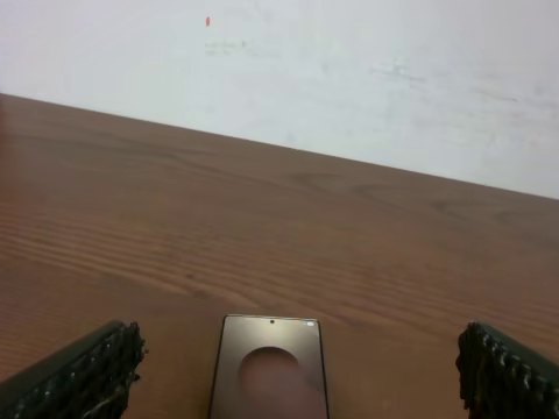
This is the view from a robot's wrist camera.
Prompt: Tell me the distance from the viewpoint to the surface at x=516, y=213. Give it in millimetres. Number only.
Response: 533

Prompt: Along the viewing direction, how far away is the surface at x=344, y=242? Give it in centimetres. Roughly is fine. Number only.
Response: 41

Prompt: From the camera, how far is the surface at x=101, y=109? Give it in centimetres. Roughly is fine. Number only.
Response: 63

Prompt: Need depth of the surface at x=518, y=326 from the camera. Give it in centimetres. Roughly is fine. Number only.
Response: 34

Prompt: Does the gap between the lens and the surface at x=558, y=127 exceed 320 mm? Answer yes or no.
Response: Yes

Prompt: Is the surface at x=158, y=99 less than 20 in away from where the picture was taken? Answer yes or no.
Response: No

